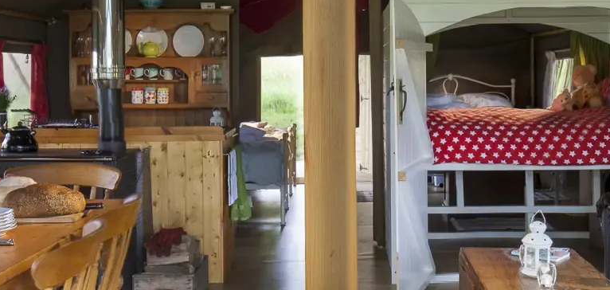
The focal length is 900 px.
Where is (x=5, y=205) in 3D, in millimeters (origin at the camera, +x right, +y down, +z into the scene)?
(-1068, 215, 3221)

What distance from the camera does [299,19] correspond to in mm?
9414

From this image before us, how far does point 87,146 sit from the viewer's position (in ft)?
16.7

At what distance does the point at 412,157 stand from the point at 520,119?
1.49 m

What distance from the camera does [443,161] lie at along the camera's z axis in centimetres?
592

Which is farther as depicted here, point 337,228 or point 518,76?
point 518,76

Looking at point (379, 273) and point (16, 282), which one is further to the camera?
point (379, 273)

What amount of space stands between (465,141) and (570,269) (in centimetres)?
240

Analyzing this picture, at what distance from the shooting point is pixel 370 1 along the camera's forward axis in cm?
622

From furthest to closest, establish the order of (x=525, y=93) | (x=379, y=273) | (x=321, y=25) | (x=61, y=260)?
1. (x=525, y=93)
2. (x=379, y=273)
3. (x=61, y=260)
4. (x=321, y=25)

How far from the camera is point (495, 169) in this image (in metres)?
5.83

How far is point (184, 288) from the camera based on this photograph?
4849 mm

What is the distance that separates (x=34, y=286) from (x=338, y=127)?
4.62 feet

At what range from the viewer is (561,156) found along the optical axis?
5.79 metres

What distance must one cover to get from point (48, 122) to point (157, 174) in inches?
71.0

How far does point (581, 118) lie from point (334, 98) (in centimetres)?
473

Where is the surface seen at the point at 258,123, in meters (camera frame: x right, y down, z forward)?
(-0.44, -0.20, 8.59)

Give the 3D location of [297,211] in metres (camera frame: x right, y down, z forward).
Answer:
(-0.07, 0.65, 8.83)

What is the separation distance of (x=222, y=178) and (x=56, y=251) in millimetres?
3102

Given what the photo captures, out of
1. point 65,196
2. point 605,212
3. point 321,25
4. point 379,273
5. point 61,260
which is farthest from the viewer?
point 379,273

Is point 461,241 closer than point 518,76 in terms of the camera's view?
Yes

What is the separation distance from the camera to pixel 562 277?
11.1ft

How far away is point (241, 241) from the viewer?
7.11 metres
